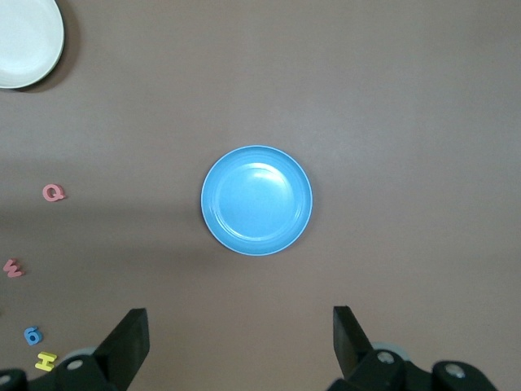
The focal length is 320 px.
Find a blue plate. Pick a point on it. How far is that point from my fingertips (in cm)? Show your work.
Where the fingertips would meet: at (241, 311), depth ~ 16.4 cm
Blue plate: at (256, 195), depth ~ 57.4 cm
Ahead = object depth - fingertip depth = 57.4 - 16.4 = 41.0 cm
Right of the fingertips ~ -0.1 cm
Down from the fingertips ~ -6.3 cm
Distance = sqrt(ahead**2 + right**2 + down**2) = sqrt(41.0**2 + (-0.1)**2 + (-6.3)**2) = 41.5 cm
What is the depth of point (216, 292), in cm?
59.7
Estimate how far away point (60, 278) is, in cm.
59.5
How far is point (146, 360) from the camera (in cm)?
60.9
